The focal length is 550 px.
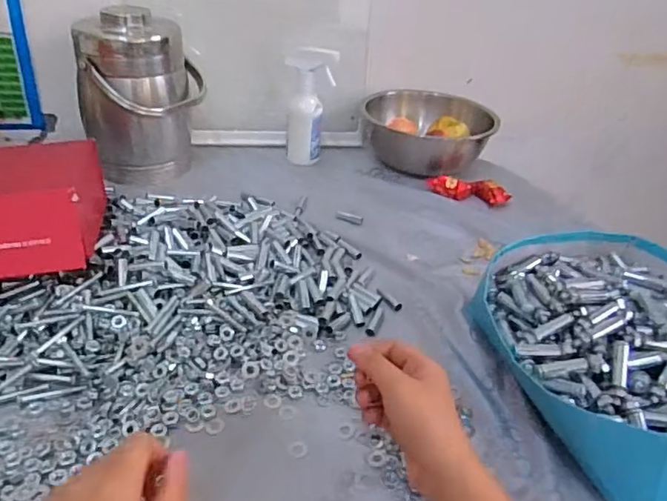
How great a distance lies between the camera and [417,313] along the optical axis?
24.68 inches

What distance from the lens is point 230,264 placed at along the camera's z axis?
2.089 ft

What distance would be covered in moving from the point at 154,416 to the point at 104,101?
0.49m

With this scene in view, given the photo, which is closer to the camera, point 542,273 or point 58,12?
point 542,273

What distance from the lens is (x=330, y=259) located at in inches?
27.36

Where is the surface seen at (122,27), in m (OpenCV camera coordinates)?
(-0.292, -0.310, 0.765)

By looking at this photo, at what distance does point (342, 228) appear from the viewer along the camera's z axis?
0.77 meters

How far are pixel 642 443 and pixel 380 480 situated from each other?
7.70 inches

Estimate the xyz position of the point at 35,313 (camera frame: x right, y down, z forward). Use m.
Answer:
(-0.295, 0.062, 0.545)

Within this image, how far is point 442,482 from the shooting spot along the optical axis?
0.36 metres

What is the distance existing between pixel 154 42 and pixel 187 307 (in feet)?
1.41

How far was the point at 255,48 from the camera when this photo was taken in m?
1.00

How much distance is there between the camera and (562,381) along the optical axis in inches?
18.39

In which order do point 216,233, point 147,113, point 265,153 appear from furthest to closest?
point 265,153
point 147,113
point 216,233

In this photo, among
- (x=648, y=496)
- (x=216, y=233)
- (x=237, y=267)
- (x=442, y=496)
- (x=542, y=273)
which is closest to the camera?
(x=442, y=496)

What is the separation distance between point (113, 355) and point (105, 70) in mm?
445

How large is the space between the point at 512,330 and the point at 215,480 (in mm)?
293

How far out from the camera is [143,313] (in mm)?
550

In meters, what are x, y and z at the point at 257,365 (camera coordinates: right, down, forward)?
(-0.074, 0.111, 0.537)

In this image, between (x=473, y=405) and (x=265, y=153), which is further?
(x=265, y=153)

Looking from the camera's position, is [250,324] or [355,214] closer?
[250,324]

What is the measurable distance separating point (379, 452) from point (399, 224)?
0.40 meters

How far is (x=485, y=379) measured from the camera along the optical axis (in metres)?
0.55
